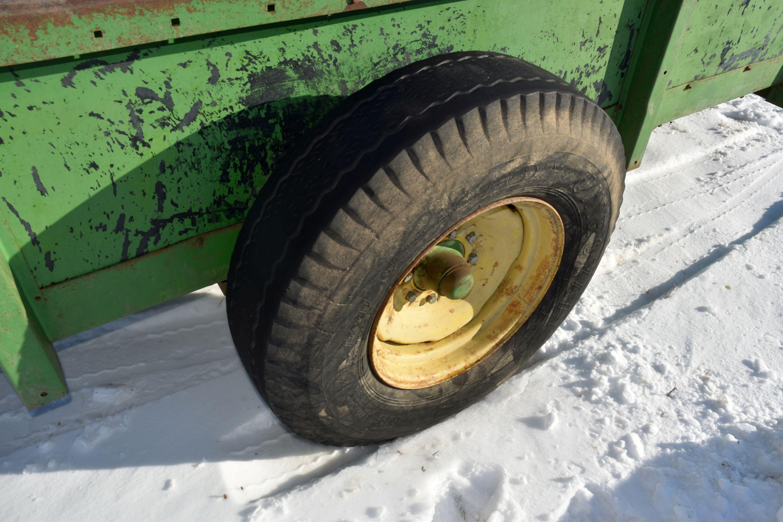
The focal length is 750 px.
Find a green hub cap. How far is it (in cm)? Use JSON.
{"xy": [445, 271], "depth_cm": 135.4}
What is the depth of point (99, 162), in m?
1.121
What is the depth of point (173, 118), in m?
1.146
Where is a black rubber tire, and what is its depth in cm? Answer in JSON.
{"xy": [393, 217], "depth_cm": 113.8}
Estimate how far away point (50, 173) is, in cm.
109.3
